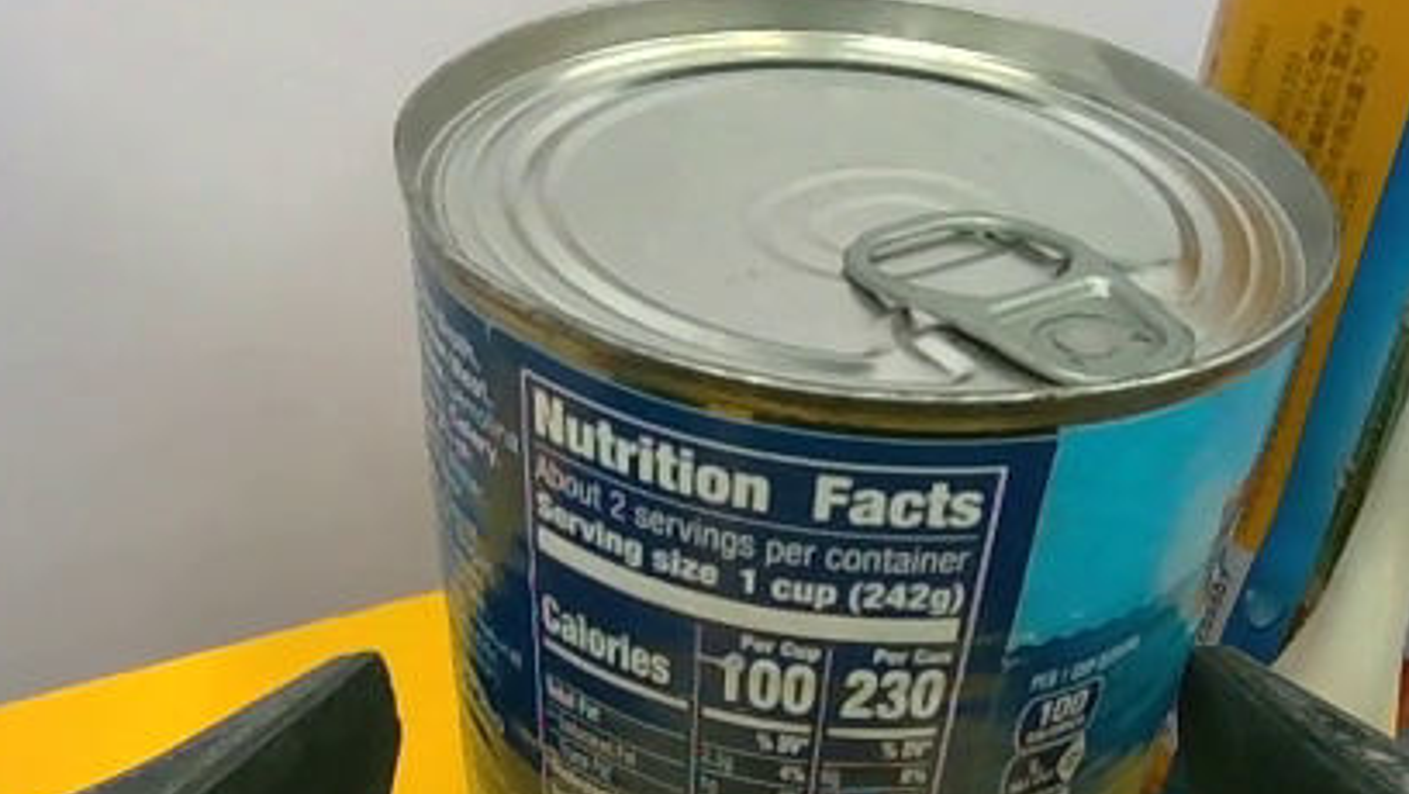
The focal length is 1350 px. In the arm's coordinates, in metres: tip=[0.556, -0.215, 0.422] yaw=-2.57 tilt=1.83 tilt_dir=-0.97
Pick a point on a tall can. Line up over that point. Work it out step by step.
Tall can: pixel (861, 333)
Going straight down, the gripper lands at: (780, 679)
Gap right in the image: about 0.002 m
Gap up in the image: about -0.027 m, after correcting for the viewing angle (in raw pixels, the point is above the landing spot)
Image right, in the arm's axes = (cos(yaw), sin(yaw)) = (cos(-2.57), sin(-2.57)) = (-0.841, -0.541)
Image up, in the arm's axes = (-sin(yaw), cos(yaw)) = (0.541, -0.841)
Move = gap right * image right + gap up * image up = 0.002 * (-0.841, -0.541) + (-0.027) * (0.541, -0.841) = (-0.016, 0.022) m
Target = tip + move = (0.556, -0.215) + (-0.016, 0.022) = (0.540, -0.193) m
Distance to move = sqrt((-0.016)^2 + 0.022^2) = 0.027 m
Lined up already (within 0.02 m)? 0.027 >= 0.02, so no
